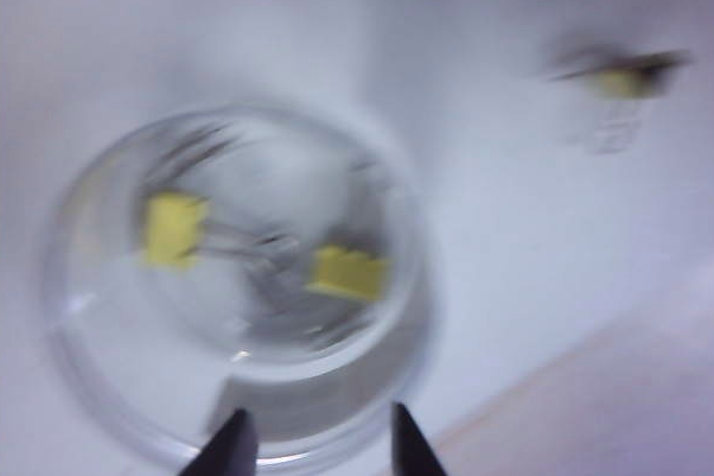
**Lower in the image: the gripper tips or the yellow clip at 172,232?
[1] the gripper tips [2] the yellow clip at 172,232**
[1] the gripper tips

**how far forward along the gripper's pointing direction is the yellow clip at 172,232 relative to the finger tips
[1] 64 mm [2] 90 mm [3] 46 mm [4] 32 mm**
[2] 90 mm

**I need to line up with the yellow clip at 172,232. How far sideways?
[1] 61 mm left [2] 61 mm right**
[1] 61 mm left

